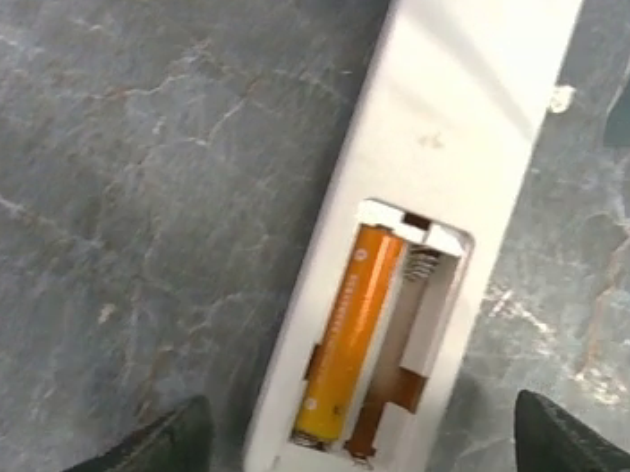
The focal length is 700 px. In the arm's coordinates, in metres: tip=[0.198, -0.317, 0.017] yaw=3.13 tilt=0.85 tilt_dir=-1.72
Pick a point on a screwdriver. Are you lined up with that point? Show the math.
Screwdriver: pixel (629, 109)
Spot straight below the gripper: (359, 416)
Offset right in the picture ≈ 0.065 m
Offset up in the picture ≈ 0.070 m
Picture right, in the arm's axes = (cos(yaw), sin(yaw)) = (cos(3.13), sin(3.13)) = (-1.000, 0.012)
Picture up, in the arm's axes = (-sin(yaw), cos(yaw)) = (-0.012, -1.000)
Move = offset right × picture right + offset up × picture up = 0.065 × (-1.000, 0.012) + 0.070 × (-0.012, -1.000) = (-0.066, -0.069) m
Target = tip + move = (0.198, -0.317) + (-0.066, -0.069) = (0.132, -0.386) m
Distance to move = √((-0.066)² + (-0.069)²) = 0.095 m
Lined up (within 0.02 m)? 0.095 ≥ 0.02, so no
